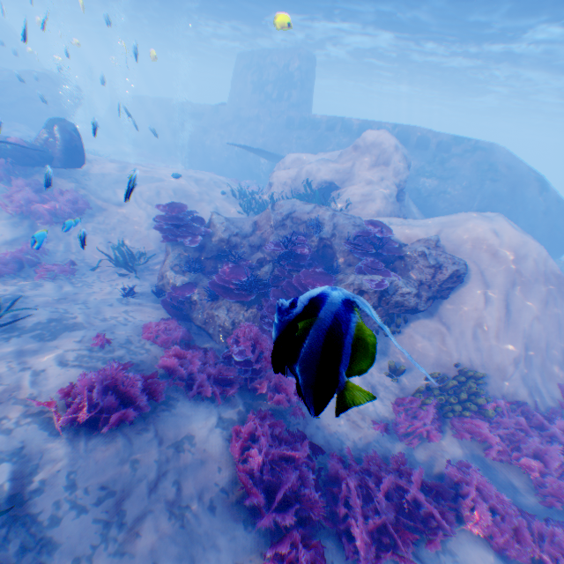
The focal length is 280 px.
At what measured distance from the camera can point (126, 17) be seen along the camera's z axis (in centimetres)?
3080

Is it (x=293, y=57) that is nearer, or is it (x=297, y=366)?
(x=297, y=366)

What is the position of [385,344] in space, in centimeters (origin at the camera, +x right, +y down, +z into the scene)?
(301, 181, 820)

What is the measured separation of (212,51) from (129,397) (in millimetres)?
50686

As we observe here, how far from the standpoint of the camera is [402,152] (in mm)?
13492

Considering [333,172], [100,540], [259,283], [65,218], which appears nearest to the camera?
[100,540]

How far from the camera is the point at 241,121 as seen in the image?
83.6 feet

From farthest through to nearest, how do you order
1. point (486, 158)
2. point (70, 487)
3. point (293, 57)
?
point (293, 57) > point (486, 158) > point (70, 487)

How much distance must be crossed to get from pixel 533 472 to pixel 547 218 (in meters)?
16.2

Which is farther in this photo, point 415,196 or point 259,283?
point 415,196

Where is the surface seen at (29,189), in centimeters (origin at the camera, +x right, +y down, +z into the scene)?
(-976, -356, 1090)

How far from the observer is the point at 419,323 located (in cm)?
815

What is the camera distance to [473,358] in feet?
25.1

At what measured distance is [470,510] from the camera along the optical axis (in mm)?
5105

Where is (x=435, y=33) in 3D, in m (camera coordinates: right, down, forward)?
(10.88, -17.55, 19.95)

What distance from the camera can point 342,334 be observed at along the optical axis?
1.18m

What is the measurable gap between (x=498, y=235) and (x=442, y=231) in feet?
4.73

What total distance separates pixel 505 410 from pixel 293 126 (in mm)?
23047

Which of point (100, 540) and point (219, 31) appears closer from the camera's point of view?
point (100, 540)

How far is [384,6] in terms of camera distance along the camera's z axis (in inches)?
682

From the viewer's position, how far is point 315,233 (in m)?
9.29

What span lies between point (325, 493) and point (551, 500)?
469 centimetres

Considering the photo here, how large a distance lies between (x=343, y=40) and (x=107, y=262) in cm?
2811
